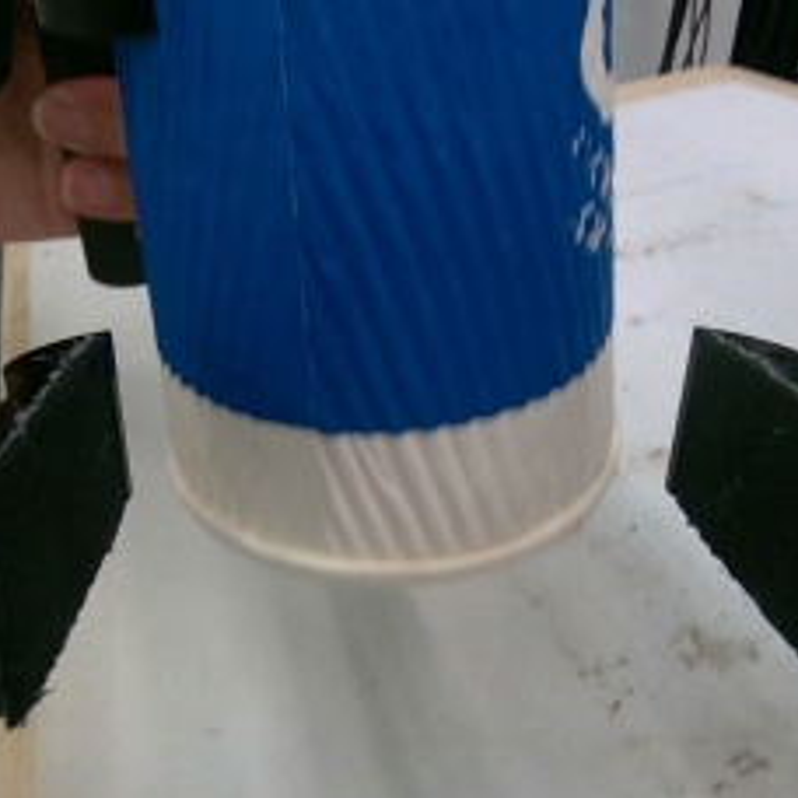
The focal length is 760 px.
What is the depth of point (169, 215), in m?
0.093
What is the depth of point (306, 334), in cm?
8.8
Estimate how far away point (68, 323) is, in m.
0.374
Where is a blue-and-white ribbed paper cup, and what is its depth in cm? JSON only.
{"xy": [372, 134], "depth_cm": 7.8}
